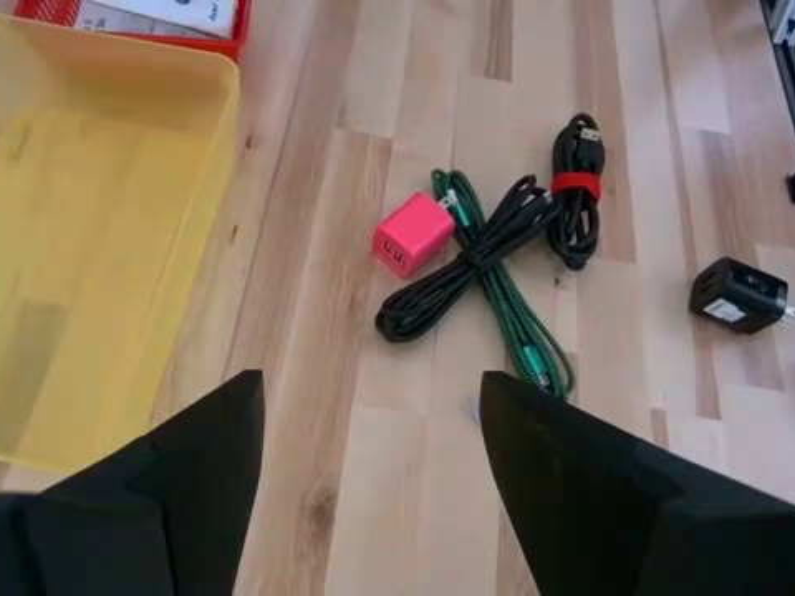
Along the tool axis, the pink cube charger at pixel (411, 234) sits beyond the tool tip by 22.4 centimeters.
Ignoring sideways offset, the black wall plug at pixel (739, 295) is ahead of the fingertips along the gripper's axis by 21.1 centimeters.
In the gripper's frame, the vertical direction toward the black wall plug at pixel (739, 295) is down.
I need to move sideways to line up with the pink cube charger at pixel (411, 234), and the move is 4.0 centimeters to the right.
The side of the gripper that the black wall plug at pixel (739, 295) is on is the right.
